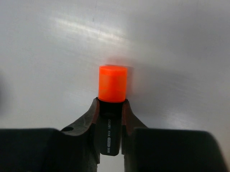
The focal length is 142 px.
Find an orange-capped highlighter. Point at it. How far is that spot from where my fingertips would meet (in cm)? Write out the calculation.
Where the fingertips would meet: pixel (112, 102), depth ≈ 14.9 cm
Orange-capped highlighter: pixel (112, 83), depth ≈ 12.5 cm
Ahead = object depth - fingertip depth = 12.5 - 14.9 = -2.4 cm
Right of the fingertips ≈ 0.1 cm
Down from the fingertips ≈ -2.1 cm
Straight-line distance = sqrt(ahead^2 + right^2 + down^2) = sqrt((-2.4)^2 + 0.1^2 + (-2.1)^2) = 3.2 cm
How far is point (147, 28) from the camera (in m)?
0.125
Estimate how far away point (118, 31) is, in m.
0.128
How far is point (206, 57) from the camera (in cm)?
12.6
